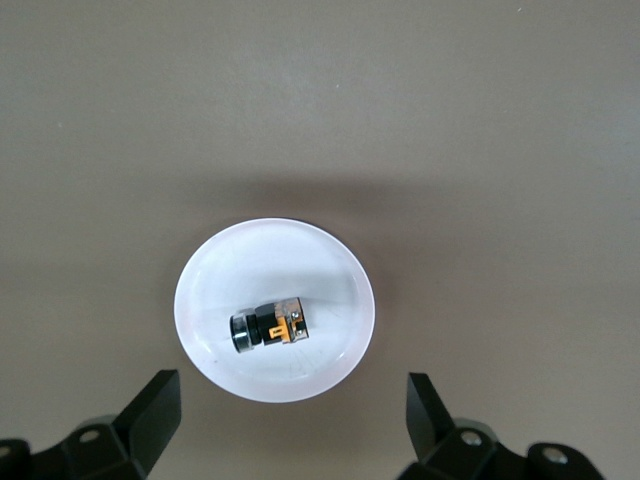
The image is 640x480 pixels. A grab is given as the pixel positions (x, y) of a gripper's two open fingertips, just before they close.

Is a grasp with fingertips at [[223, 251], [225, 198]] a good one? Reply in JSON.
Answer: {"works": false, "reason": "off_balance"}

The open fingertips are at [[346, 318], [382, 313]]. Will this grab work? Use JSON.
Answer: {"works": true}

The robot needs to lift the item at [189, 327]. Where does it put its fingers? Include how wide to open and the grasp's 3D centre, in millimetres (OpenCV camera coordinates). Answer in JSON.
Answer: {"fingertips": [[345, 325], [379, 332]], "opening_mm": 34, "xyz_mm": [39, 85, 376]}

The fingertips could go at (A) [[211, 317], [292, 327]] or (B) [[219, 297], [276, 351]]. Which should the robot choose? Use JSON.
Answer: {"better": "B", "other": "finger_hits_object"}

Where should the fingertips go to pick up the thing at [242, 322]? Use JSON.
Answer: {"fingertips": [[226, 321], [317, 318]]}

